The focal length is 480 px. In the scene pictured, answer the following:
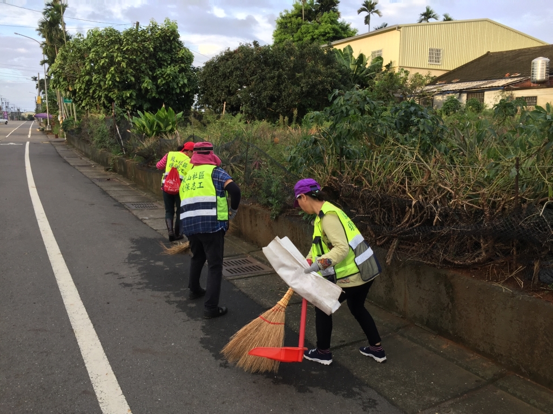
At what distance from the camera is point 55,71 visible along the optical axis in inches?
729

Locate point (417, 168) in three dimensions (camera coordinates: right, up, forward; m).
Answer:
(1.39, 0.38, 4.74)

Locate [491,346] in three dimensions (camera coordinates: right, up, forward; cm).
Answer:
(171, -111, 382)

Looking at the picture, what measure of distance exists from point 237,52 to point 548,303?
670 inches

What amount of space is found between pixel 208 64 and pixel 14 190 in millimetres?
10825

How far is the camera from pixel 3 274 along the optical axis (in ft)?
18.4

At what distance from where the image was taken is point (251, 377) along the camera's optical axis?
364 cm

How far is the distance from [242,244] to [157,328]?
3.14 meters

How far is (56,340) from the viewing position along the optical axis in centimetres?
408

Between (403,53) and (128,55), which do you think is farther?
(403,53)

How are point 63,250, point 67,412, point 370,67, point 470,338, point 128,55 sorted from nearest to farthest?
point 67,412 → point 470,338 → point 63,250 → point 128,55 → point 370,67

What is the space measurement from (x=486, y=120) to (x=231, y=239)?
13.6ft

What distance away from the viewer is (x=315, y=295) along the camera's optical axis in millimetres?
3379

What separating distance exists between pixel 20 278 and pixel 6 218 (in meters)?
3.48

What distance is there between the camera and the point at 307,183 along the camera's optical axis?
364cm

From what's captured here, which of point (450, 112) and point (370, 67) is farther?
point (370, 67)

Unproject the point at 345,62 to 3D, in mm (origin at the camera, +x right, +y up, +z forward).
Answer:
(3087, 6450, 21328)

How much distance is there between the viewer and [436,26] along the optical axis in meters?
28.6

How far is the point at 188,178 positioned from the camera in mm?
4746

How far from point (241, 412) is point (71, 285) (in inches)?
120

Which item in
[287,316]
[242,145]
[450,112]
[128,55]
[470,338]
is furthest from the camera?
[128,55]

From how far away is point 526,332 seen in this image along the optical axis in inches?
139
